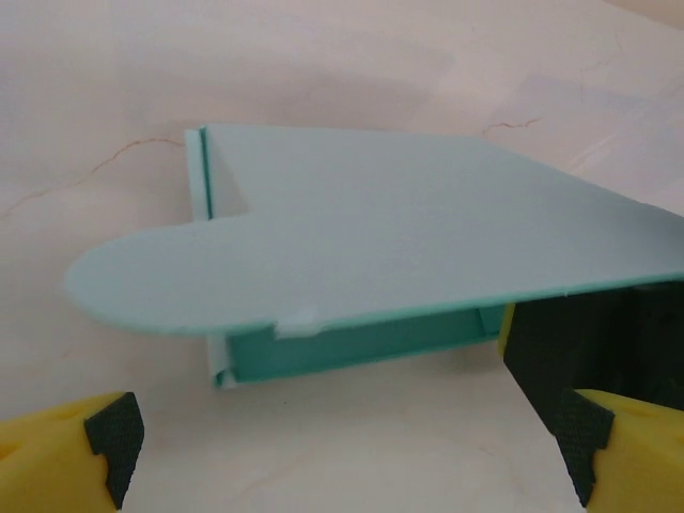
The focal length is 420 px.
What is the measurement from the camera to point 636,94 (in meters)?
0.42

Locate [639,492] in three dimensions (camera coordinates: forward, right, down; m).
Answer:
(0.069, 0.049, 0.039)

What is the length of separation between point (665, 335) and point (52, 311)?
0.683ft

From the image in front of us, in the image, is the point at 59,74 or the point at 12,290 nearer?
the point at 12,290

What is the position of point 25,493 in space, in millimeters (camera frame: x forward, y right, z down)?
(62, -47, 35)

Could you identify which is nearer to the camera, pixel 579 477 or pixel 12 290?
pixel 579 477

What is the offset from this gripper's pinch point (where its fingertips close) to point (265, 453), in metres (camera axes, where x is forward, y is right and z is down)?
(0.077, -0.033, 0.046)

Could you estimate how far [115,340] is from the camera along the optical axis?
168mm

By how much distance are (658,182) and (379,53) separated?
0.27m

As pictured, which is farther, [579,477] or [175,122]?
[175,122]

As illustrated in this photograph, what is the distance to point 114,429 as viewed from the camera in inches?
3.33

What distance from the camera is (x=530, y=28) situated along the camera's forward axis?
0.40m

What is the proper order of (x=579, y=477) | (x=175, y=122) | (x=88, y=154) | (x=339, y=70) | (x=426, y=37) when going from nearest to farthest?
(x=579, y=477) < (x=88, y=154) < (x=175, y=122) < (x=339, y=70) < (x=426, y=37)

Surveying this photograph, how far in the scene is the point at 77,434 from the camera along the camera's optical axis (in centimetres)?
7.4

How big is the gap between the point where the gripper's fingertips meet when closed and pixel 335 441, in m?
0.10

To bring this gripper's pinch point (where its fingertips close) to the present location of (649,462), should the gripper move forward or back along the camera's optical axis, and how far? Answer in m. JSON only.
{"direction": "back", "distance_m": 0.027}

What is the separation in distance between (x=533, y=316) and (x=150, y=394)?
0.15m

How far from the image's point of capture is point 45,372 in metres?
0.16

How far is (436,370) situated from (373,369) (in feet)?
0.12

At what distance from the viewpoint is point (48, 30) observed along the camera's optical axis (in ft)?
0.71

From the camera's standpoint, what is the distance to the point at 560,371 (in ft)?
0.46

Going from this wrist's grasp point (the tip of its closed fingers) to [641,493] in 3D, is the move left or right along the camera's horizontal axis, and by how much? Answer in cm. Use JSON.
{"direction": "right", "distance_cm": 4.8}

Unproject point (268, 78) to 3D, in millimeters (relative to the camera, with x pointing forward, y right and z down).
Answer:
(255, -45, -108)

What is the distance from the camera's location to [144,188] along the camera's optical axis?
0.20 metres

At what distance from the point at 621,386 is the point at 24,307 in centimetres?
21.2

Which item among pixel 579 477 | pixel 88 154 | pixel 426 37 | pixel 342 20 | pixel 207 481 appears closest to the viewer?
pixel 579 477

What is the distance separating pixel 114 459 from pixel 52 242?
0.13 metres
